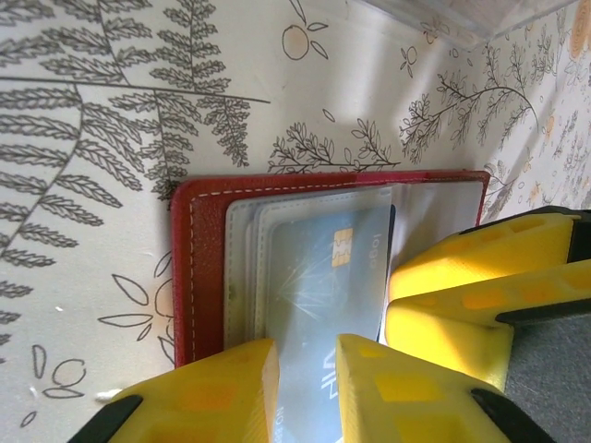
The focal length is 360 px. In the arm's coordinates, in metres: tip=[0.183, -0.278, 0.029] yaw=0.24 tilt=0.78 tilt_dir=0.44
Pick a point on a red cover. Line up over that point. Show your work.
Red cover: pixel (201, 200)
Spot straight below the gripper: (280, 337)
Offset right in the picture: about -0.018 m
Offset up in the picture: about 0.043 m
Picture right, in the arm's axes = (cos(yaw), sin(yaw)) = (cos(0.24), sin(0.24)) = (0.971, 0.238)
Picture up, in the arm's axes = (-sin(yaw), cos(yaw)) = (-0.238, 0.971)
Move = offset right * picture right + offset up * picture up = -0.018 * (0.971, 0.238) + 0.043 * (-0.238, 0.971) = (-0.028, 0.037) m
Target = tip + move = (0.183, -0.278) + (-0.028, 0.037) = (0.155, -0.241) m
Length of the move = sqrt((-0.028)^2 + 0.037^2) = 0.046 m
Lined up before moving (within 0.02 m)? 0.046 >= 0.02, so no
